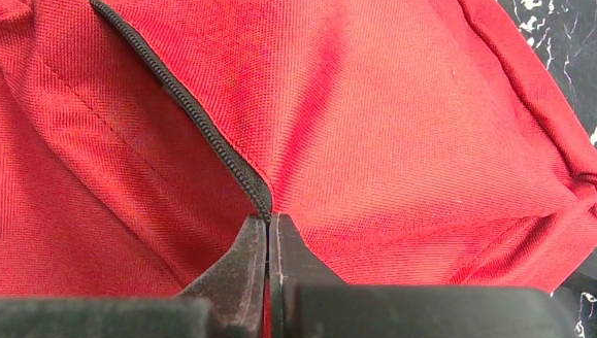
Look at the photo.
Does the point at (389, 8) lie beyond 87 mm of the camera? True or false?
true
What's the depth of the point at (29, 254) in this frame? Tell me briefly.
Close to 203 mm.
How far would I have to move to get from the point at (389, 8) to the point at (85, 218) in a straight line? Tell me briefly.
Roughly 167 mm in a straight line.
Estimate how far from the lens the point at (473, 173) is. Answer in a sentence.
It's 201 mm away.
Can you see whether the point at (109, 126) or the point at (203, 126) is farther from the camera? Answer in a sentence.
The point at (109, 126) is further away.
